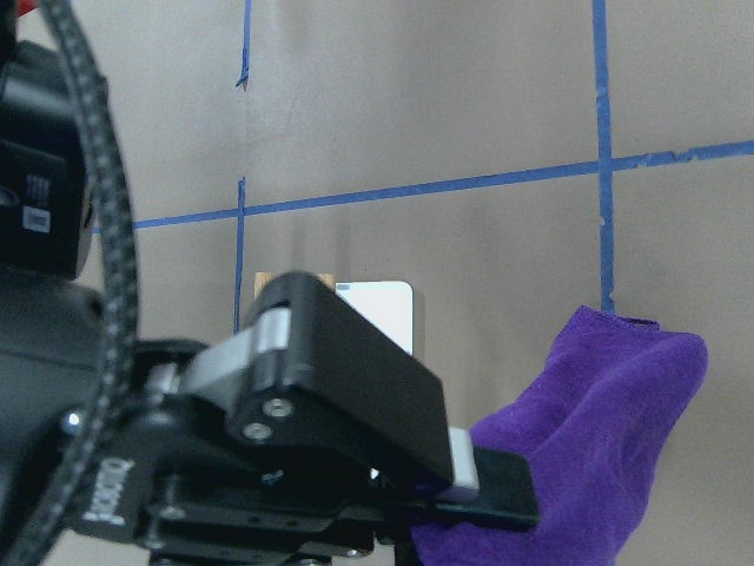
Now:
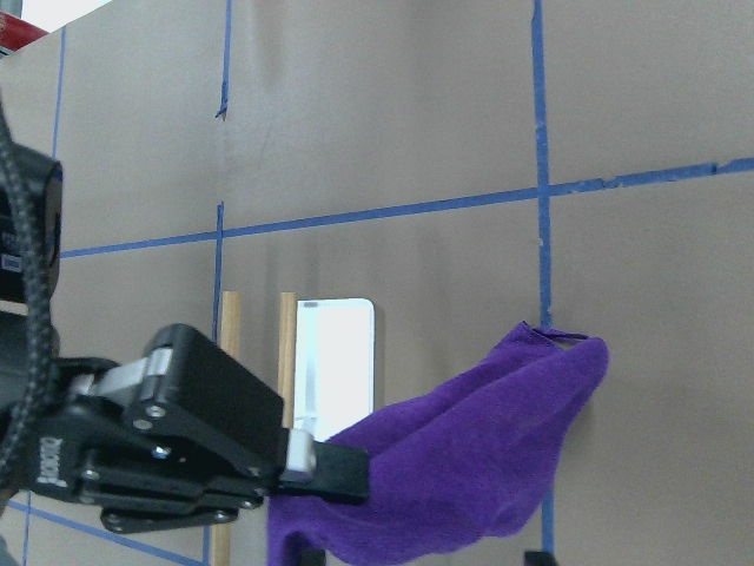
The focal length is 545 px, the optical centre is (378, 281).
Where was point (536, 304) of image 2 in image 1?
[597, 288]
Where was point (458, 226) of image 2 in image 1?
[508, 204]
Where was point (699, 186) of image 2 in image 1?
out of view
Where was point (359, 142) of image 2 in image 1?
[396, 112]
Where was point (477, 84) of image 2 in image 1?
[530, 48]
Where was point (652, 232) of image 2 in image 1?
[730, 211]
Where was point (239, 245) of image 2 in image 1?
[263, 224]
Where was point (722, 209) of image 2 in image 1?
out of view
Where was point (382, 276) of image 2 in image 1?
[421, 257]
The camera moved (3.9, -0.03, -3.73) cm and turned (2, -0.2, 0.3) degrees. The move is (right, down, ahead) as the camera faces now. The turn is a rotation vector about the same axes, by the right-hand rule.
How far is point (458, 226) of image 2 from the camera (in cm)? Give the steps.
In image 1: (508, 204)
Lens distortion: small
Corrected for the turn = (508, 204) rotated by (-2, 0.2, -0.3) degrees = (509, 223)
Parallax in x = 509 - 458 = 51 px
Pixels from centre = 509 - 378 = 131 px
Depth = (focal length · move right - pixels from centre · move ahead) / parallax = (545 · 3.9 - 131 · (-3.73)) / 51 = (2125.5 - (-488.63)) / 51 = 2614.13 / 51 = 51.3 cm
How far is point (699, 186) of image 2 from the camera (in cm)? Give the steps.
In image 1: out of view, so can't triangulate
Depth ≈ 41.5 cm
